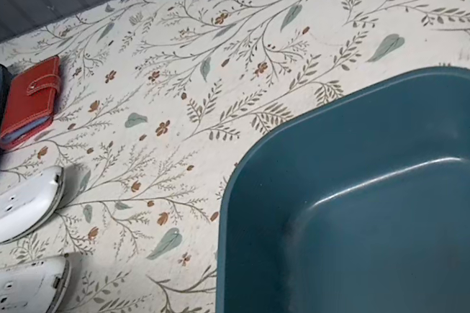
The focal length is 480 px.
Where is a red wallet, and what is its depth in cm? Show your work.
Pixel: (36, 85)
Edge pixels: (22, 143), (41, 61)
Size in the image = √((41 − 22)² + (143 − 61)²) = 84 px
Physical size ≈ 10.6 cm
Depth = focal length × physical size / size in the image = 480 × 10.6 / 84 = 60.6 cm
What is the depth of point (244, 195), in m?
0.288
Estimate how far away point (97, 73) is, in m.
0.571
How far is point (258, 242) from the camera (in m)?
0.292
